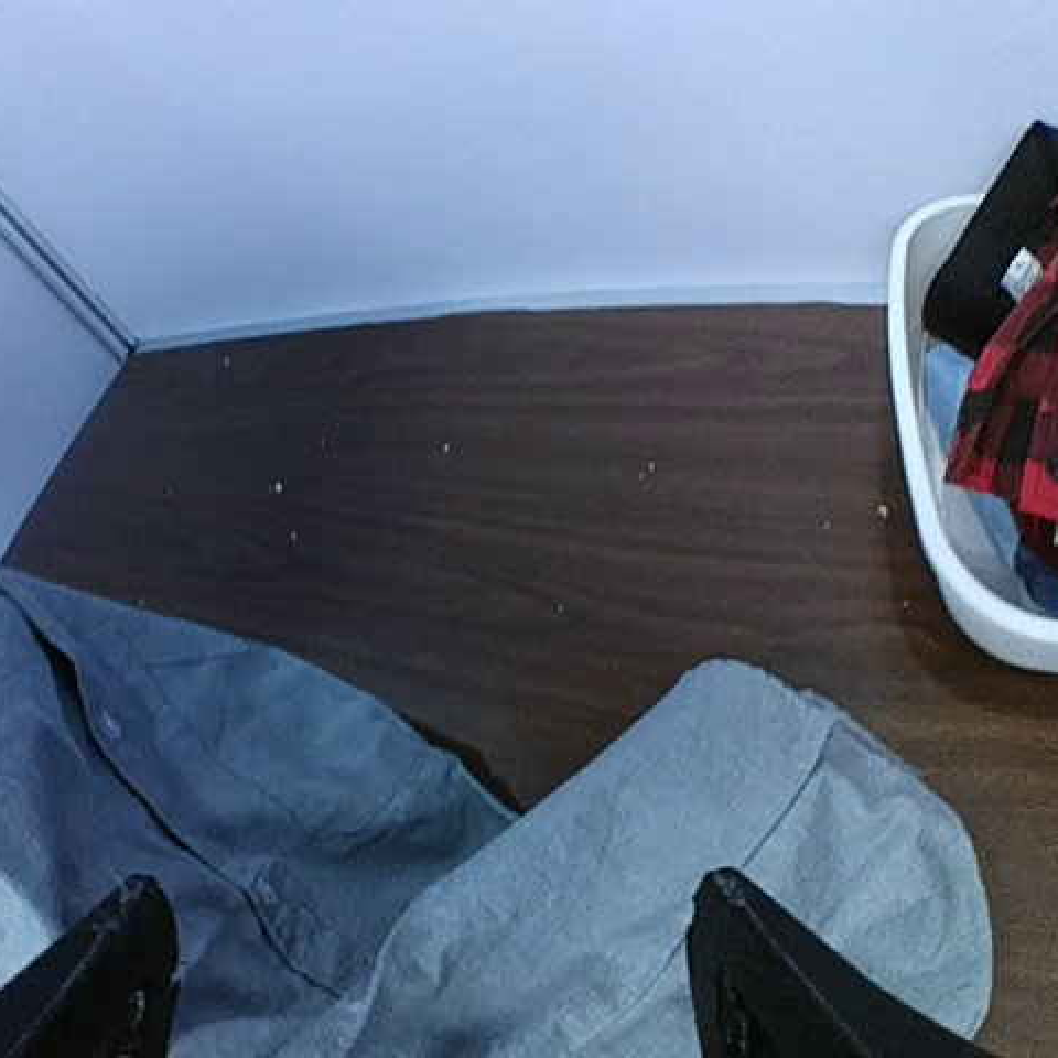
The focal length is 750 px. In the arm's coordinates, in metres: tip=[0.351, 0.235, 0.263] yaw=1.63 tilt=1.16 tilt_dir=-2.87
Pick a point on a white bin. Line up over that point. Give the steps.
White bin: pixel (986, 596)
Going straight down, the gripper lands at: (686, 987)
Error right in the image ≈ 0.148 m
Error up in the image ≈ 0.102 m
Image right, in the arm's axes = (cos(yaw), sin(yaw)) = (cos(1.63), sin(1.63)) = (-0.059, 0.998)
Image up, in the arm's axes = (-sin(yaw), cos(yaw)) = (-0.998, -0.059)
Move = error right × image right + error up × image up = 0.148 × (-0.059, 0.998) + 0.102 × (-0.998, -0.059) = (-0.111, 0.142) m
Target = tip + move = (0.351, 0.235) + (-0.111, 0.142) = (0.240, 0.377) m
Length of the move = √((-0.111)² + 0.142²) = 0.180 m
Already lined up (within 0.02 m)? 0.180 ≥ 0.02, so no
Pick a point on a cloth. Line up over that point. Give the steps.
Cloth: pixel (1034, 446)
Going straight down, the gripper lands at: (686, 987)
Error right in the image ≈ 0.192 m
Error up in the image ≈ 0.146 m
Image right, in the arm's axes = (cos(yaw), sin(yaw)) = (cos(1.63), sin(1.63)) = (-0.059, 0.998)
Image up, in the arm's axes = (-sin(yaw), cos(yaw)) = (-0.998, -0.059)
Move = error right × image right + error up × image up = 0.192 × (-0.059, 0.998) + 0.146 × (-0.998, -0.059) = (-0.157, 0.183) m
Target = tip + move = (0.351, 0.235) + (-0.157, 0.183) = (0.194, 0.418) m
Length of the move = √((-0.157)² + 0.183²) = 0.241 m
Already lined up (within 0.02 m)? 0.241 ≥ 0.02, so no
